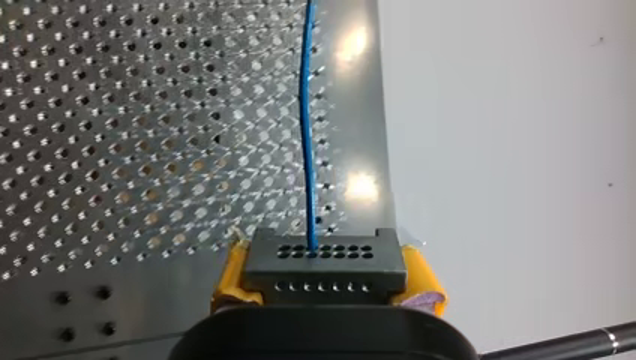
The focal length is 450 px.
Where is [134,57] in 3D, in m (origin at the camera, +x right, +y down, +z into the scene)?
(-0.150, -0.109, 0.366)

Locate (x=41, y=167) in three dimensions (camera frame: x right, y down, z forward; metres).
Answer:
(-0.219, -0.020, 0.356)

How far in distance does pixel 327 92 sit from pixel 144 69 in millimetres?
153

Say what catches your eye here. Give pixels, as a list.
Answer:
- thin blue cable [306, 134]
- black connector [323, 258]

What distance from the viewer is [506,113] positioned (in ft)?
3.586

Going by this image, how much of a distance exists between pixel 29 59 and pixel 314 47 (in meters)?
0.226

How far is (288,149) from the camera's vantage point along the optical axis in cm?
39.6

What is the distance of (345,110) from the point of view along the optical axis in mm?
405

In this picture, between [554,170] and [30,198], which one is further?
[554,170]

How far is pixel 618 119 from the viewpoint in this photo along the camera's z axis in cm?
115.7

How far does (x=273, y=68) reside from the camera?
0.390m

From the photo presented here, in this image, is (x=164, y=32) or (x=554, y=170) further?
(x=554, y=170)

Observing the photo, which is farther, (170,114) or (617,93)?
(617,93)

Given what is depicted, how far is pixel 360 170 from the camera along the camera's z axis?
41.1cm

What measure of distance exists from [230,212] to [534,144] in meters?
0.952

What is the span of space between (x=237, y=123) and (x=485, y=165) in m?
0.831

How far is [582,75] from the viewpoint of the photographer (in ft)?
3.717

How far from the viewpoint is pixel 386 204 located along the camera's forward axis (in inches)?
16.42
